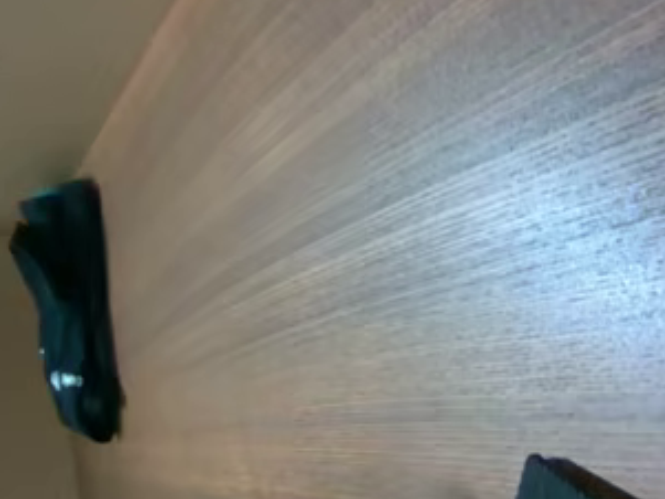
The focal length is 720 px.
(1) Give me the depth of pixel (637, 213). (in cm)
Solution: 24.0 centimetres from the camera.
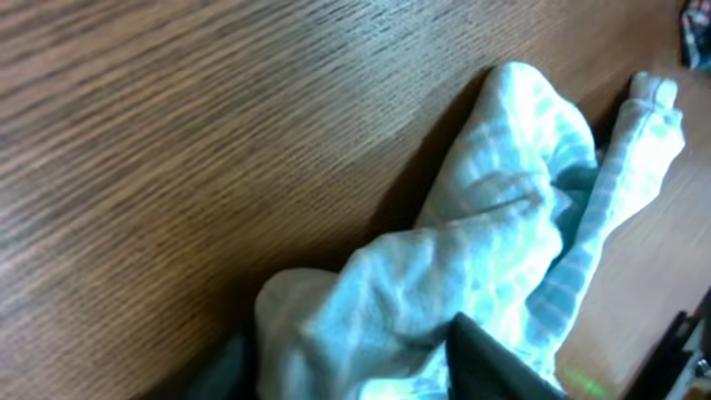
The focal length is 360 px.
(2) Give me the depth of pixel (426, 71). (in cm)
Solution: 11.9 centimetres from the camera.
